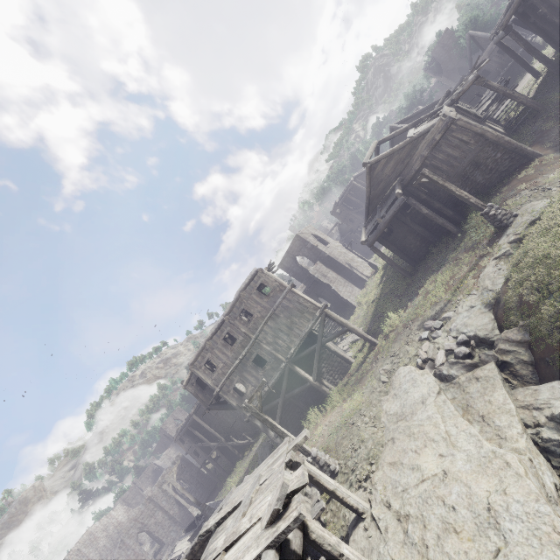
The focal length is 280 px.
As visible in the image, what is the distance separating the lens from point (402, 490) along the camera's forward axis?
25.8ft

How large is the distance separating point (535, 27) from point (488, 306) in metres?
28.0

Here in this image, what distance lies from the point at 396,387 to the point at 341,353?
8.74 m

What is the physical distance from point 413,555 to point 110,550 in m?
68.0

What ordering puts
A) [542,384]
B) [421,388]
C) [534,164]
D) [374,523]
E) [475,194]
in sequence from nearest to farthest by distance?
[374,523]
[542,384]
[421,388]
[534,164]
[475,194]

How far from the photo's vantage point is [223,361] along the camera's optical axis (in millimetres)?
20531

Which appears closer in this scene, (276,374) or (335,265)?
(276,374)

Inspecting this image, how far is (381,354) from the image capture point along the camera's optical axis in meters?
17.5

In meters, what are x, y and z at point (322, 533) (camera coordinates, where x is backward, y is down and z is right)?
(-6.32, 5.72, 0.96)

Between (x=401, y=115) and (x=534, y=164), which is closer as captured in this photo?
(x=534, y=164)

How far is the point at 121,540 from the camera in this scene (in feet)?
121

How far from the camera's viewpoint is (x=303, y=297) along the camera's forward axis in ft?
67.4

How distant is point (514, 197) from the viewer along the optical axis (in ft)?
48.0

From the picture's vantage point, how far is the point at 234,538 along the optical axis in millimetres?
5969

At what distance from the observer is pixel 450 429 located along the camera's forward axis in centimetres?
819

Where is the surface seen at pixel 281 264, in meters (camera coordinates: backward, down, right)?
(-40.62, -2.22, 0.19)

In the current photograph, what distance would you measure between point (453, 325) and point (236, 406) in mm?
14872

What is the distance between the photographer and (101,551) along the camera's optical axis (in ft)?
160

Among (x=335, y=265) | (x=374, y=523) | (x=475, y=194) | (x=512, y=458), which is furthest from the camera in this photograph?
(x=335, y=265)

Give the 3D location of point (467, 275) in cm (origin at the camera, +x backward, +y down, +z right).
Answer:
(-1373, -24, 921)

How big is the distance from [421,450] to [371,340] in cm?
1136

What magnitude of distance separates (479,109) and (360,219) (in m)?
24.7

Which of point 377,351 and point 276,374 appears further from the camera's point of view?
point 276,374
